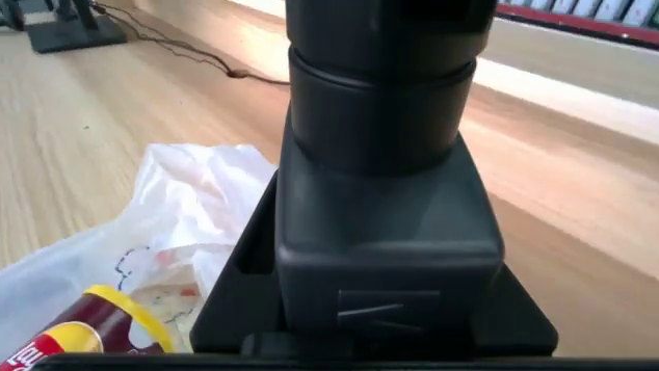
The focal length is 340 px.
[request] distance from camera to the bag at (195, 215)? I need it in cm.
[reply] 28 cm
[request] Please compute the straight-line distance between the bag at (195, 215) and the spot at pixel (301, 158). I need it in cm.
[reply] 24 cm
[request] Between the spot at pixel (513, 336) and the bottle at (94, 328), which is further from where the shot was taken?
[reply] the bottle at (94, 328)
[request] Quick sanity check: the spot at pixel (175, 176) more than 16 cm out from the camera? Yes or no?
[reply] yes
